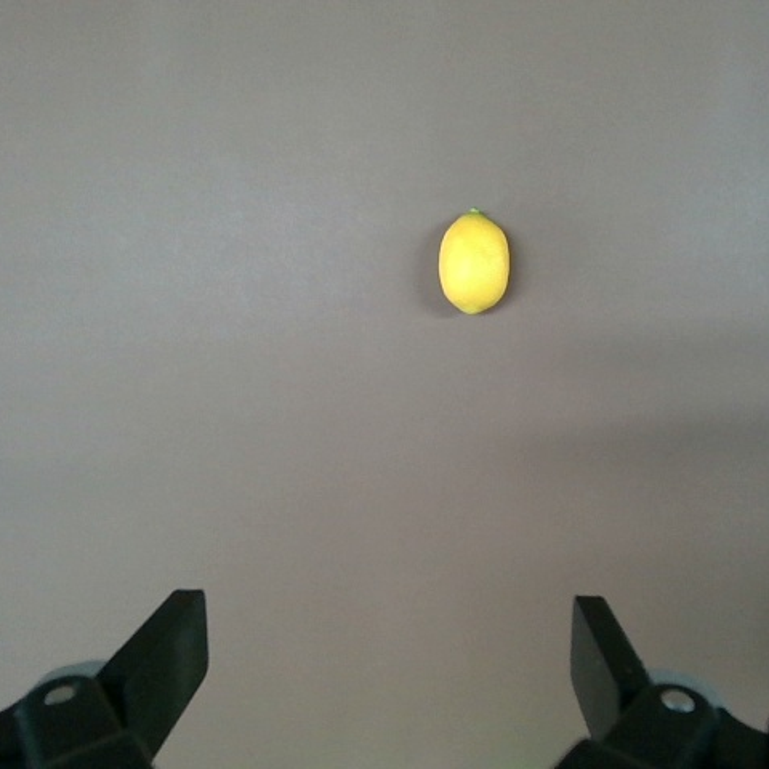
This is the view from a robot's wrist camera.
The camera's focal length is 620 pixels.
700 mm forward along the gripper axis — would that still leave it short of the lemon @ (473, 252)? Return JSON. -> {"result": false}
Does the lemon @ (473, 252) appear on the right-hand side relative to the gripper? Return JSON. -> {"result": true}
